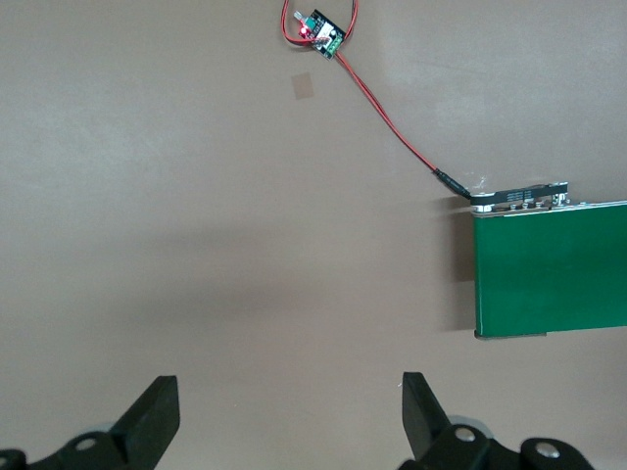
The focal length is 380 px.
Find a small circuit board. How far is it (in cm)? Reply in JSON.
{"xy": [318, 28], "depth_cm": 45.7}
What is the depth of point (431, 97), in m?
0.471
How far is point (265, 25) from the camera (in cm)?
46.4
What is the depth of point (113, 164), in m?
0.509
